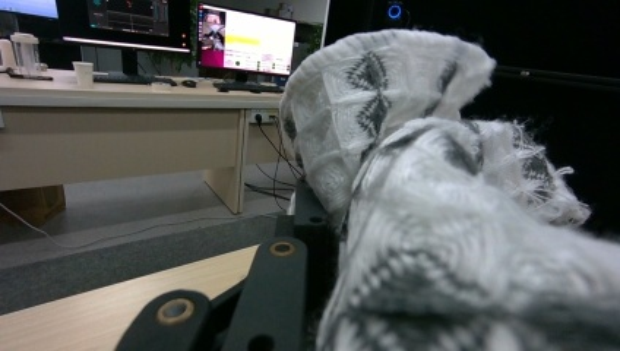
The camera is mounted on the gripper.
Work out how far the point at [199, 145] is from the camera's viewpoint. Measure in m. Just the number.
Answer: 1.654
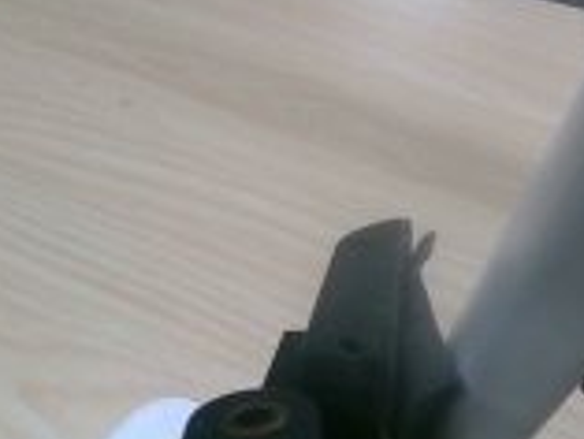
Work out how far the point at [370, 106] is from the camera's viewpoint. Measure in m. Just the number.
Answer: 0.411
